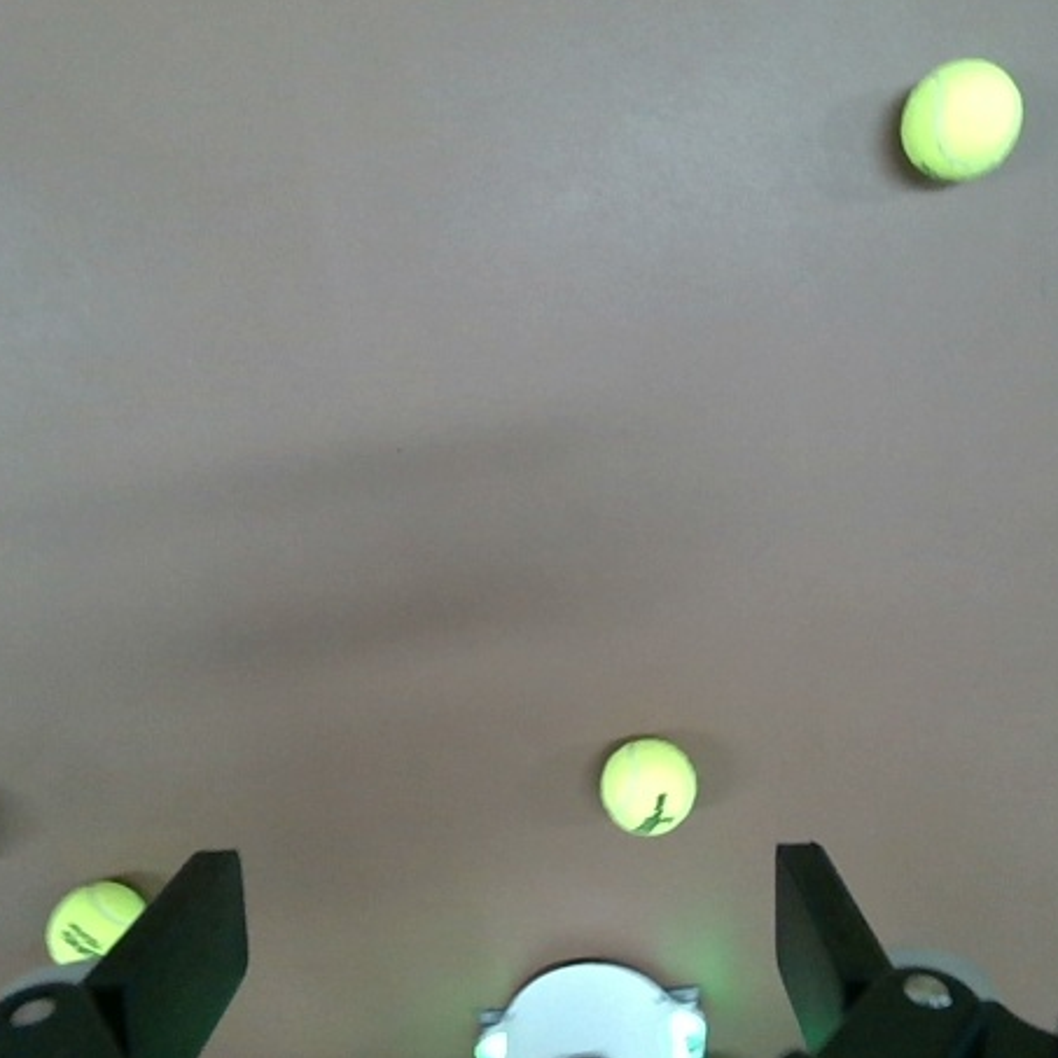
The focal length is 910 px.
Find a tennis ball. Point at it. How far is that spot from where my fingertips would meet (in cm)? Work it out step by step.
Where the fingertips would meet: pixel (511, 860), depth ≈ 16.4 cm
Tennis ball: pixel (963, 113), depth ≈ 51.4 cm
Forward = object depth - fingertip depth = 51.4 - 16.4 = 35.0 cm
Right of the fingertips ≈ 23.6 cm
Down from the fingertips ≈ -30.0 cm
Total distance = √(forward² + right² + down²) = √(35.0² + 23.6² + (-30.0)²) = 51.8 cm
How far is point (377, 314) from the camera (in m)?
0.600
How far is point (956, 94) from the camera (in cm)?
51.4
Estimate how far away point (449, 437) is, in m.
0.622
